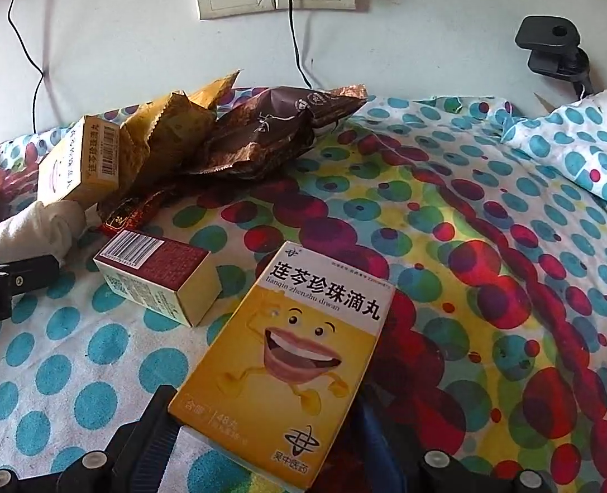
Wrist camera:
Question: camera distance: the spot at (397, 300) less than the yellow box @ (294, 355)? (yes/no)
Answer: No

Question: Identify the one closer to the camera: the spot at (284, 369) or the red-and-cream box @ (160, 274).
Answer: The spot at (284, 369), by the look of it.

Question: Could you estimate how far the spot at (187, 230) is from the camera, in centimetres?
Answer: About 21.4 cm from the camera.

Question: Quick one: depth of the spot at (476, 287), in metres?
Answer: Its depth is about 0.171 m.

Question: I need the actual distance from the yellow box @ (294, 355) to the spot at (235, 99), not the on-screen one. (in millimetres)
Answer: My estimate is 356 mm.

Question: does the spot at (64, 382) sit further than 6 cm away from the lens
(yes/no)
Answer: Yes

